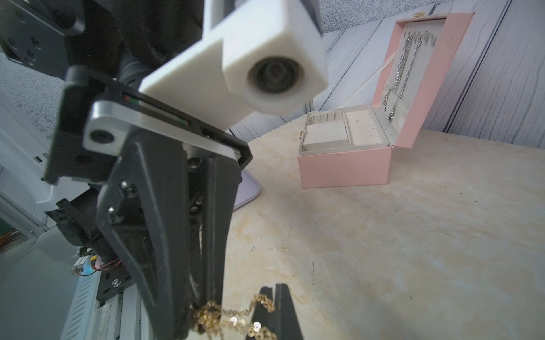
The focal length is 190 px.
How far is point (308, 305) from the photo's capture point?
9.44 inches

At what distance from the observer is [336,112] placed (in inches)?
20.20

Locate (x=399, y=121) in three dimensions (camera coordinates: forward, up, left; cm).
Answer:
(34.7, 10.2, -23.6)

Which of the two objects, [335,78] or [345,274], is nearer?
[345,274]

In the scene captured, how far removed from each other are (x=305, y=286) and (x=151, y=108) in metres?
0.258

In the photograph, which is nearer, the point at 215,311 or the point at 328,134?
the point at 215,311

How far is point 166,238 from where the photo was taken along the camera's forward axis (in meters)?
0.076

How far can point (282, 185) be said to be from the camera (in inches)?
17.38

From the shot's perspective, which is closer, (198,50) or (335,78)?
(198,50)

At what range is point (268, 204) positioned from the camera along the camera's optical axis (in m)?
0.405

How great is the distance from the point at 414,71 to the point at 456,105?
213mm

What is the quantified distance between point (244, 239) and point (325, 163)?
0.207 metres

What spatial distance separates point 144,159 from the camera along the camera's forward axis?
76 millimetres

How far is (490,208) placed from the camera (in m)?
0.277

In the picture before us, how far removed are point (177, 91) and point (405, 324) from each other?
285mm

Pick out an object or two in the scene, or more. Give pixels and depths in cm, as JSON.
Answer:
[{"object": "open jewelry box", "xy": [345, 167], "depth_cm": 36.9}]

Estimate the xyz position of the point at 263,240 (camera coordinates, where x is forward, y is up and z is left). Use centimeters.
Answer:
(33.6, -9.7, 1.0)

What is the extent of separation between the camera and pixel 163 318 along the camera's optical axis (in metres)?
0.075
